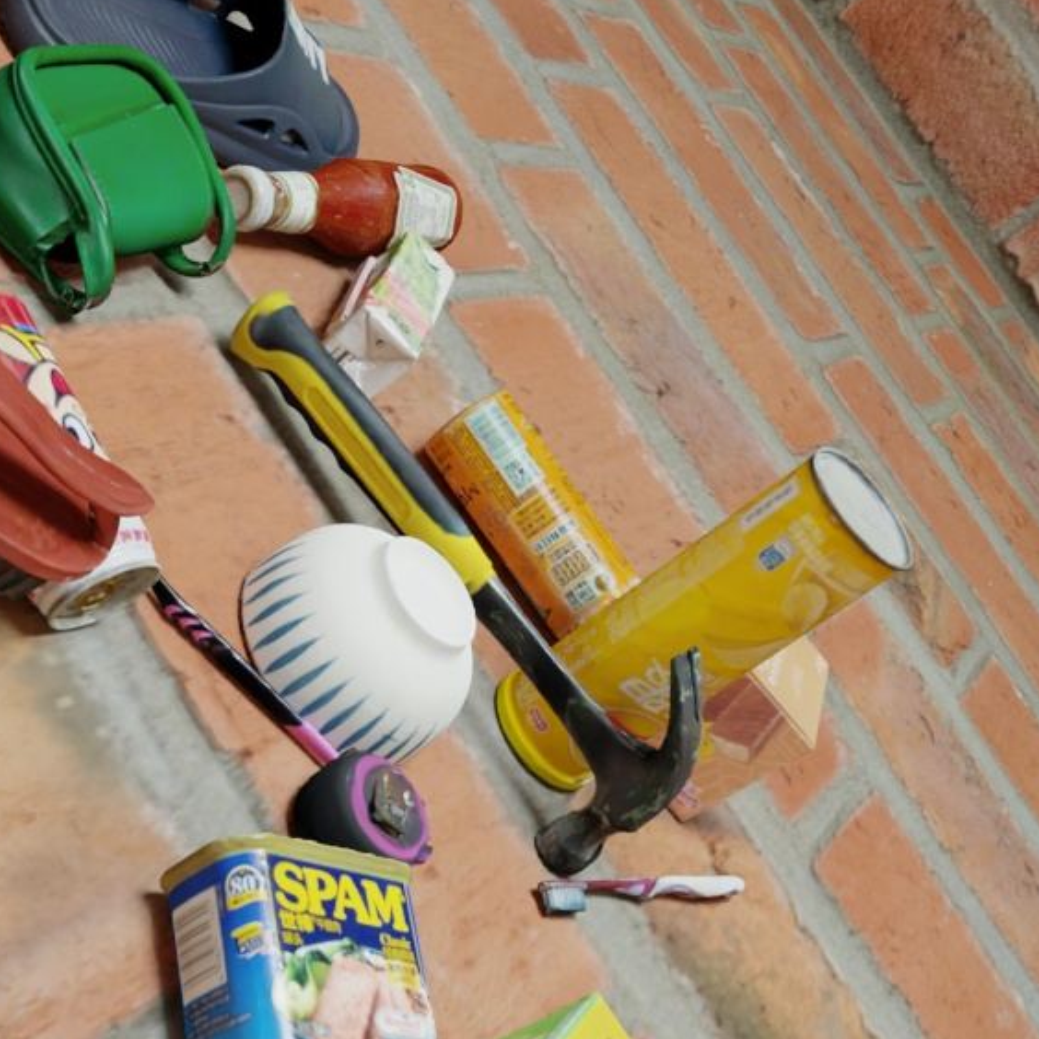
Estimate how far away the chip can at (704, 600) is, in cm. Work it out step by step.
Edge pixels: (518, 762), (885, 497)
True size parallel to the image plane ≈ 22.4 cm
Apparent size = √((885 − 518)² + (762 − 497)²) = 453 px
Focal length ≈ 1690 px
Distance = focal length × true size / apparent size = 1690 × 22.4 / 453 = 83.6 cm
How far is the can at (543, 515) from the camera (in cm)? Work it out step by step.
Edge pixels: (457, 413), (598, 610)
True size parallel to the image plane ≈ 13.7 cm
Apparent size = √((598 − 457)² + (610 − 413)²) = 242 px
Distance = focal length × true size / apparent size = 1690 × 13.7 / 242 = 95.7 cm
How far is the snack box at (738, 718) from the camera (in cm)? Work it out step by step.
Edge pixels: (669, 808), (823, 711)
True size parallel to the image plane ≈ 10.3 cm
Apparent size = √((823 − 669)² + (808 − 711)²) = 182 px
Distance = focal length × true size / apparent size = 1690 × 10.3 / 182 = 95.6 cm
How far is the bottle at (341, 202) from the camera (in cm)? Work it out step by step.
Edge pixels: (232, 207), (462, 207)
True size parallel to the image plane ≈ 13.4 cm
Apparent size = 462 − 232 = 230 px
Distance = focal length × true size / apparent size = 1690 × 13.4 / 230 = 98.5 cm
